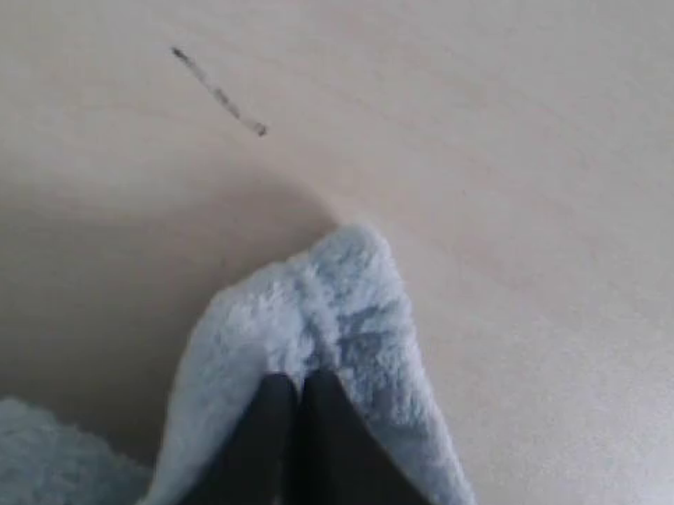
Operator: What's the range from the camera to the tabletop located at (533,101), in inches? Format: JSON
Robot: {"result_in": 6.4}
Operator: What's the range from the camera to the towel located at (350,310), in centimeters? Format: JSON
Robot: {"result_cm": 13.8}
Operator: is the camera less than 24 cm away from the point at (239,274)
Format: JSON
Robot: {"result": true}
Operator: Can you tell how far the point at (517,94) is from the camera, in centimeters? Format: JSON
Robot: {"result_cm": 16.2}
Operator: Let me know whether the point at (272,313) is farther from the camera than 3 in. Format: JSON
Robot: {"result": true}
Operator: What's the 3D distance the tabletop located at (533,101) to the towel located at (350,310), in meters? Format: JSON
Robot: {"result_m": 0.069}
